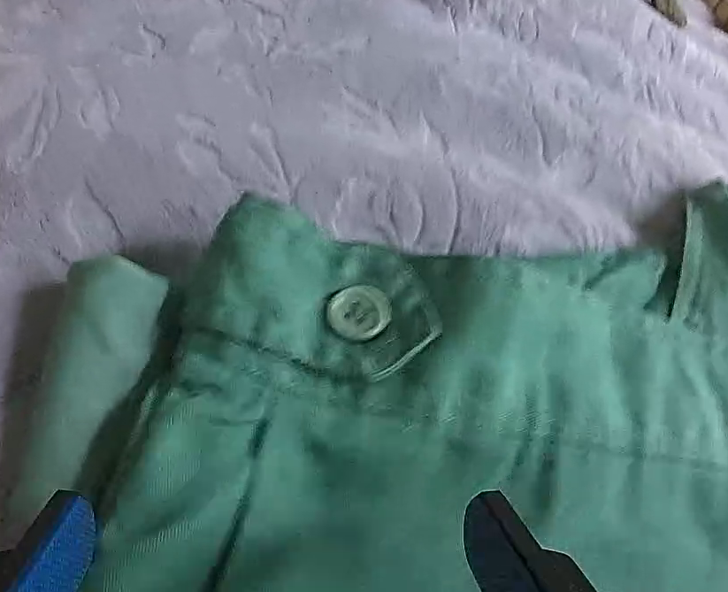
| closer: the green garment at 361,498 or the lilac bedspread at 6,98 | The green garment |
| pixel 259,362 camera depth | 13.5 cm |
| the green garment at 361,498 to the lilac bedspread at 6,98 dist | 18.1 cm |
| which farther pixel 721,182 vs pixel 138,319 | Pixel 721,182 |
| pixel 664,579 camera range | 13.9 cm |
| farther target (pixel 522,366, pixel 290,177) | Pixel 290,177 |
